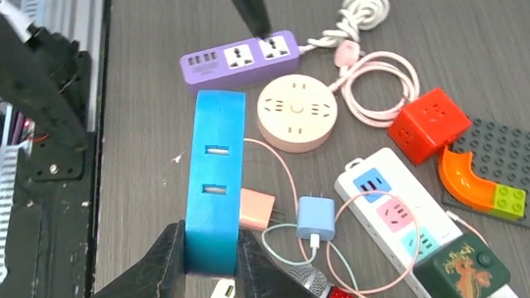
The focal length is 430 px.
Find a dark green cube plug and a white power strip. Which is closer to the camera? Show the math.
Dark green cube plug: pixel (461, 273), depth ≈ 39.6 cm
White power strip: pixel (375, 173), depth ≈ 49.9 cm
Comparison: 39.6 < 49.9
Closer to the camera: dark green cube plug
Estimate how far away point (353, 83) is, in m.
0.581
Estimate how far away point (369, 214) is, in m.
0.483
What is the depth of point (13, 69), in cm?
14.7
